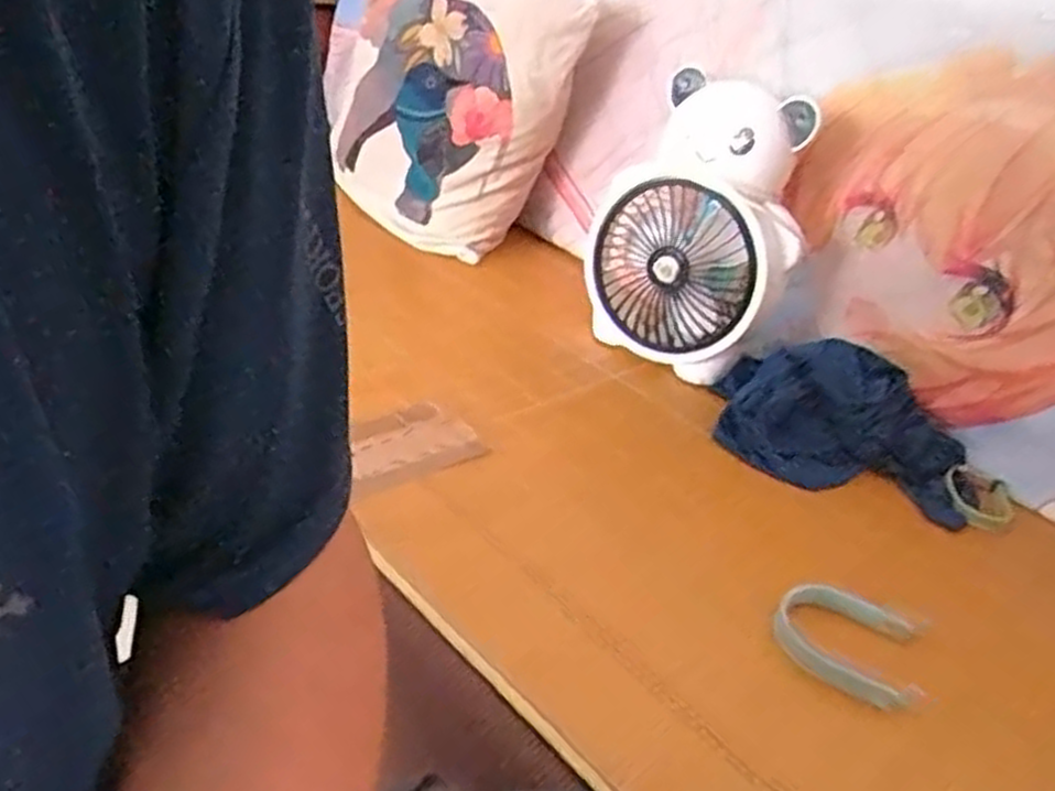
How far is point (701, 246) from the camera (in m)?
0.91
